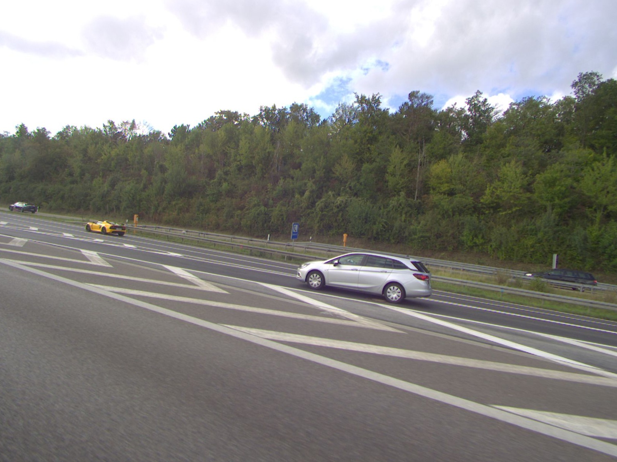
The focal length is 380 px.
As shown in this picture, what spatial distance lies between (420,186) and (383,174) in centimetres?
605

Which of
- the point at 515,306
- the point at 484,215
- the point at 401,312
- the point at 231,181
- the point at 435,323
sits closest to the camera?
the point at 435,323

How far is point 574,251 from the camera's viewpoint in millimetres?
36853

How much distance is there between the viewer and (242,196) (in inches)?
2154

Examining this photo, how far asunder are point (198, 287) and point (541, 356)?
26.1ft

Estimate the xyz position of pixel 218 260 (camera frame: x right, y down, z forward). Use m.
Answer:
(-4.89, 1.52, 20.35)

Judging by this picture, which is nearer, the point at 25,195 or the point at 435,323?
the point at 435,323

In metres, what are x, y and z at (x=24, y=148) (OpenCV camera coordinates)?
(-57.27, -16.03, 74.88)

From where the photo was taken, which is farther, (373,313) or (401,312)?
(401,312)

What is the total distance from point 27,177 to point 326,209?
64588mm

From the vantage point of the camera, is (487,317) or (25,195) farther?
(25,195)

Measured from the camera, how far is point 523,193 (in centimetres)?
4385

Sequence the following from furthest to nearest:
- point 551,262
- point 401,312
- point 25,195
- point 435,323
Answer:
point 25,195, point 551,262, point 401,312, point 435,323

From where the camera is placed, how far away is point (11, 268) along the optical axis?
8.88 metres

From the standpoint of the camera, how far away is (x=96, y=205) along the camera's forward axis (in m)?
61.9

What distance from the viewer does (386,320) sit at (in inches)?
354

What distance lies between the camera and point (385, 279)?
12.1 meters

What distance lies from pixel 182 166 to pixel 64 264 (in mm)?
56157

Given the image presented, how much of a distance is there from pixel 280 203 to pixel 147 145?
4197cm

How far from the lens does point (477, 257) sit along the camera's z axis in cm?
3954

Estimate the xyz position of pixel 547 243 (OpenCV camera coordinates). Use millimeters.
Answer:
(22938, 1179, 37539)

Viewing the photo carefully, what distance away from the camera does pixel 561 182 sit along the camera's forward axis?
132ft

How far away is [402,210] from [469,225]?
7.50m
